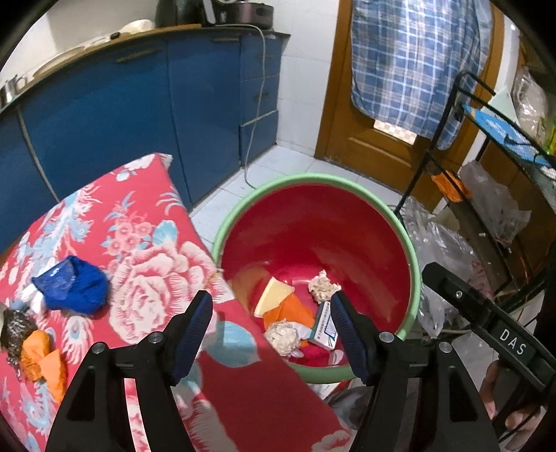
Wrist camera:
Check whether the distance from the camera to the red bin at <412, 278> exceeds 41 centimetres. No.
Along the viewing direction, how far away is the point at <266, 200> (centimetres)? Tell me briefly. Close to 27.9 centimetres.
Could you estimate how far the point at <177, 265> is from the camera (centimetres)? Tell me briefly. Depth: 17.4 centimetres.
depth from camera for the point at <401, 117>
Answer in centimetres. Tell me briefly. Its depth is about 83.4 centimetres.
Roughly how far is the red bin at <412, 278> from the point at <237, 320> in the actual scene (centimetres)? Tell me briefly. About 19.8 centimetres.
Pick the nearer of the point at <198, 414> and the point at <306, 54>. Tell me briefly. The point at <198, 414>, I think.
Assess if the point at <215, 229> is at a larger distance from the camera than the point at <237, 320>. Yes.
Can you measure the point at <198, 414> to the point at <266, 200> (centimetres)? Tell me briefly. They're about 24.8 centimetres apart.
